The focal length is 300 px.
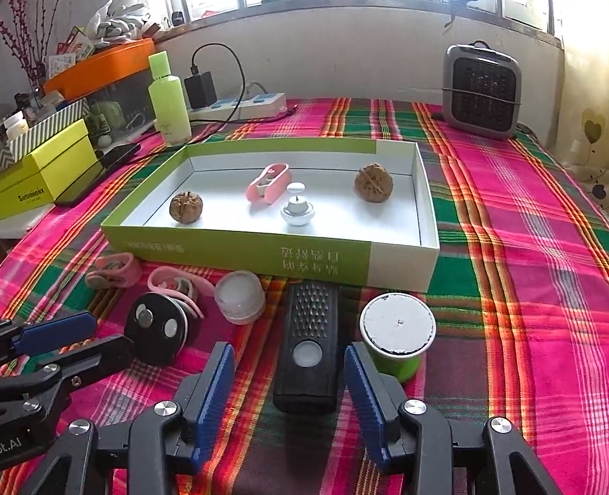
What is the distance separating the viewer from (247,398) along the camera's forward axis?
0.131 metres

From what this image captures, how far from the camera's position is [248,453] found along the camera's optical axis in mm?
110

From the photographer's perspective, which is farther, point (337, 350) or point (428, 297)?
point (428, 297)

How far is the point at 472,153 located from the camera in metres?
0.316

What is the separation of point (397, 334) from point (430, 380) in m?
0.039

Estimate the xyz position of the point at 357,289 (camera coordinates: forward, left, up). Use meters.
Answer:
(0.176, -0.032, -0.025)

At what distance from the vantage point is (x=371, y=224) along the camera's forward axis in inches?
8.67

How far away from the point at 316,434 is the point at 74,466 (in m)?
0.101

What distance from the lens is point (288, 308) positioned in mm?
145

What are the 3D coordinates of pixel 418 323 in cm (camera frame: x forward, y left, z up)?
(12.0, -5.0, -3.2)

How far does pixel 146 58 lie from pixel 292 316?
0.689m

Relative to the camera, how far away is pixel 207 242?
0.181 m

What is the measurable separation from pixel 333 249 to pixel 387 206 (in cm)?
9.6

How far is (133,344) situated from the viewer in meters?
0.128

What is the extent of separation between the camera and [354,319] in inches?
6.30

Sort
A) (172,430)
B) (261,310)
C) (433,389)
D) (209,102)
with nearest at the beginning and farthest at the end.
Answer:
(172,430) < (433,389) < (261,310) < (209,102)

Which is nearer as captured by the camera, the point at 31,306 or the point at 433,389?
the point at 433,389

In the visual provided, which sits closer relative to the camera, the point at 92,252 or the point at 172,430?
the point at 172,430

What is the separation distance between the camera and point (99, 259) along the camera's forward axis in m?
0.200

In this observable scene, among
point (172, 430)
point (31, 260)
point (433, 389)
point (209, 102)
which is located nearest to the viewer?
point (172, 430)

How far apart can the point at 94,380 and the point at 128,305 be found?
0.089 m

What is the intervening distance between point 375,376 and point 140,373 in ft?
0.435

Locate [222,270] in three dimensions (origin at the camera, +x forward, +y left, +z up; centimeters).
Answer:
(19.9, 5.6, -1.5)
